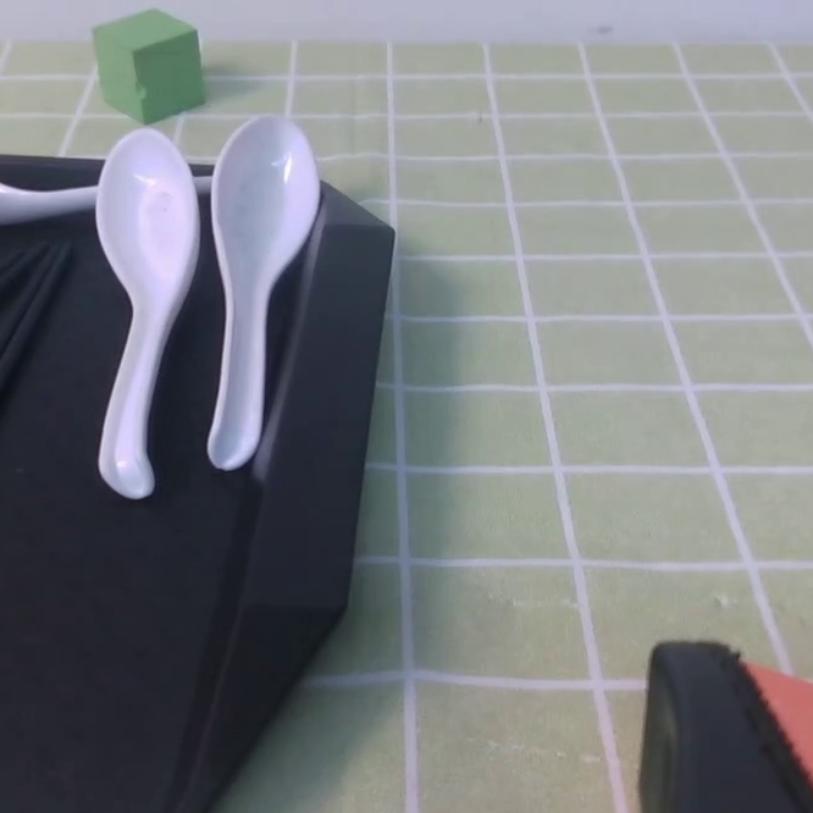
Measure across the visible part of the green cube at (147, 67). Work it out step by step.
Physical size ≈ 5.0 cm
Edge pixels: (98, 76), (201, 59)
Size in pixels = √((201 - 98)² + (76 - 59)²) = 104 px
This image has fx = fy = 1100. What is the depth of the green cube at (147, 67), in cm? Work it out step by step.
Depth = focal length · physical size / size in pixels = 1100 · 5.0 / 104 = 52.9 cm
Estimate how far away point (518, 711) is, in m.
0.283
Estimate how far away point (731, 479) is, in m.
0.344
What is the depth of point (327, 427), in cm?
33.7
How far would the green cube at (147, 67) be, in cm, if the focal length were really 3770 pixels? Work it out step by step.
Depth = focal length · physical size / size in pixels = 3770 · 5.0 / 104 = 181.2 cm
